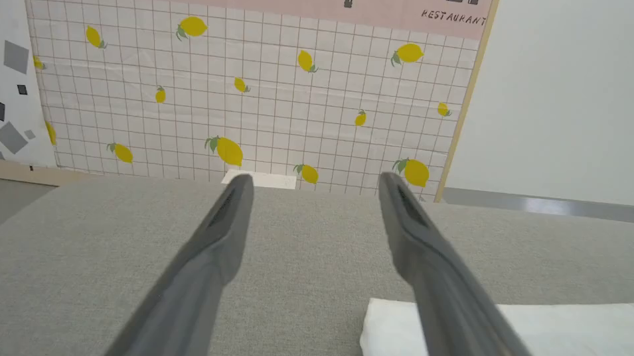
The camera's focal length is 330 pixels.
From where the picture was taken, the spot at <437, 130> is about 983 millimeters away.
The distance from the spot at <506, 350> to the spot at <437, 130> is 999 millimeters.
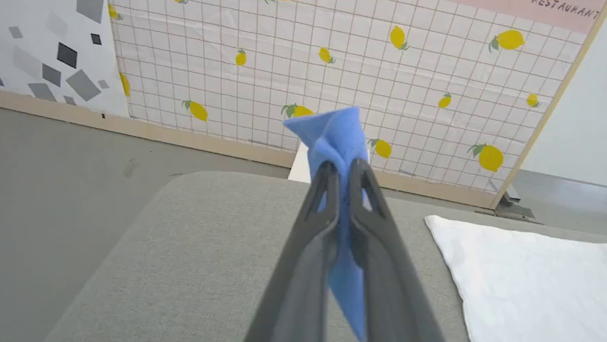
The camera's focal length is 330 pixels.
From where the picture was taken, the spot at <589, 126> is about 1029 millimeters away.
The distance from the spot at <589, 126> to the spot at <561, 151> is 125 millimeters.
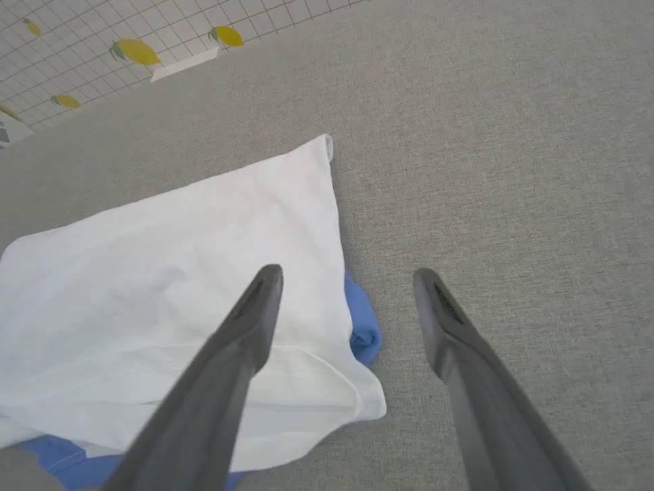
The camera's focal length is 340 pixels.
From where the picture was taken, the spot at <185, 220> is about 272 millimeters away.
The distance from the spot at <185, 220> to the spot at <388, 290> is 171 millimeters.
